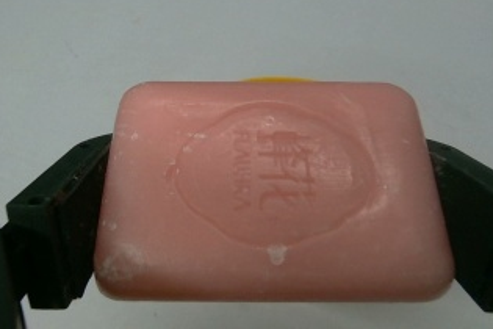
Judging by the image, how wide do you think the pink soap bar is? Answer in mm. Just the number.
50

